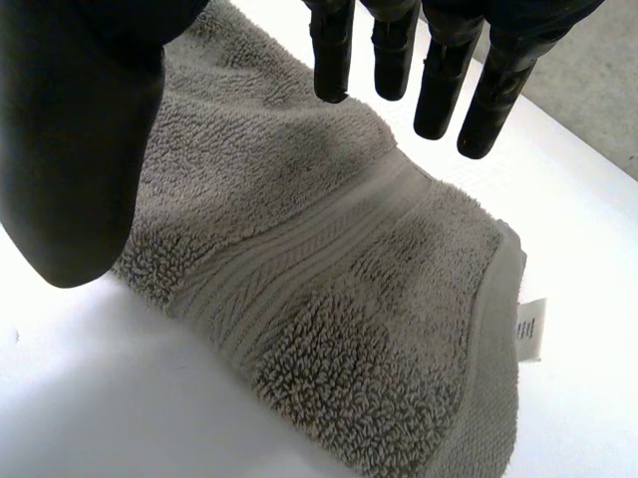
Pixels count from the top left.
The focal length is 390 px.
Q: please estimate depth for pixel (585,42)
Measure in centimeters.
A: roughly 50.9 cm
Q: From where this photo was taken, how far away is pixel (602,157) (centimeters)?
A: roughly 52.7 cm
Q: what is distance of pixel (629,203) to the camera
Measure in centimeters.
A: roughly 45.6 cm
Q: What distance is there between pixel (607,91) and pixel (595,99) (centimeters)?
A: roughly 1.5 cm
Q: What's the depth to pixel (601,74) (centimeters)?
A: roughly 51.1 cm
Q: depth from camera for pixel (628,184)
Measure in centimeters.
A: roughly 49.8 cm
